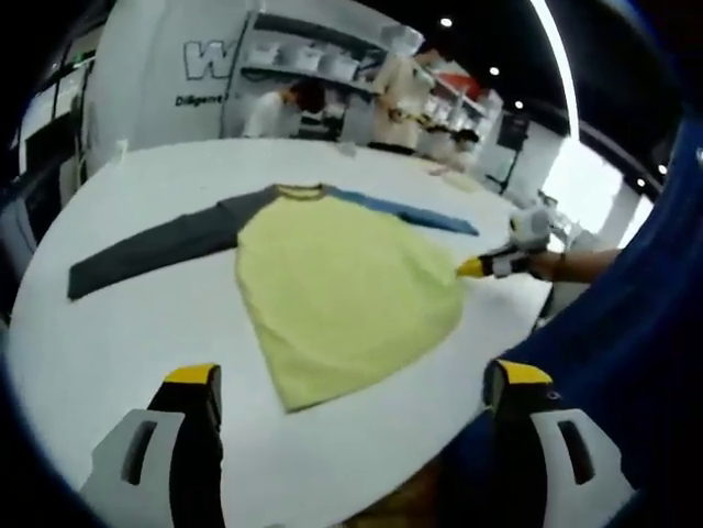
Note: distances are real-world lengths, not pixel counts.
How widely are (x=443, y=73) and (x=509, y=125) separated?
2313 millimetres

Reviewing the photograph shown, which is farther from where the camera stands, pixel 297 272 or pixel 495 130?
pixel 495 130

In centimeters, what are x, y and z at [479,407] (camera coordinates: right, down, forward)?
(14.2, 16.6, 20.6)

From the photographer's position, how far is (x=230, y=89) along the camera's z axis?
1692mm

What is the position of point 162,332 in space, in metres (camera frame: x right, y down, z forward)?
(-0.205, 0.072, 0.173)

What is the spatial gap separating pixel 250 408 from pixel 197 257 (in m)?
0.219

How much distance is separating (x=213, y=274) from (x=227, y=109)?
1627 millimetres

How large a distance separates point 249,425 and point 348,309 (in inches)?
6.84

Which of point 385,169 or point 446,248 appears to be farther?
point 385,169

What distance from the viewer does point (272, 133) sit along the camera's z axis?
1.307 m

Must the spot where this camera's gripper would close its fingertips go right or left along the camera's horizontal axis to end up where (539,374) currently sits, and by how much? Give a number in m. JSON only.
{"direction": "right", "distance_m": 0.086}

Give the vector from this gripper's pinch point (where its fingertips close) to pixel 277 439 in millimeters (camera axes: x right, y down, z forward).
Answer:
(-63, 93, 19)

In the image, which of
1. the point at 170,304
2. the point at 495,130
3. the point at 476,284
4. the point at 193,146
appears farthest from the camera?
the point at 495,130

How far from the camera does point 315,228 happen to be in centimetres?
40.0

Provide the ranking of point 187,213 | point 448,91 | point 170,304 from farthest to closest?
1. point 448,91
2. point 187,213
3. point 170,304

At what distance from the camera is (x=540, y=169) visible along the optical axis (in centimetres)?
372.9

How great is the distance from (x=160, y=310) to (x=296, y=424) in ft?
0.631

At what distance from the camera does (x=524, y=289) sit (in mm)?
459

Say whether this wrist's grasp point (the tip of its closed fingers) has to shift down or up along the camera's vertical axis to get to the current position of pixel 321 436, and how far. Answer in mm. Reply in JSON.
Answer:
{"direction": "down", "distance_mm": 95}

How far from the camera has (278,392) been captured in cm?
17.8

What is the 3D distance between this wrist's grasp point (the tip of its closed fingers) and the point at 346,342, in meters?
0.121

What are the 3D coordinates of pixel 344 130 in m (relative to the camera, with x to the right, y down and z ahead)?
(-0.128, -1.368, 2.108)

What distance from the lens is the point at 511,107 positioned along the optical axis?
3587 millimetres

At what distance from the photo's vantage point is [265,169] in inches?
23.14

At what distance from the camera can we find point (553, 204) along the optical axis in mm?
2640

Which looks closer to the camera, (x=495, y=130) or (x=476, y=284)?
(x=476, y=284)

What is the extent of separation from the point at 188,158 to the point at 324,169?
1.564ft
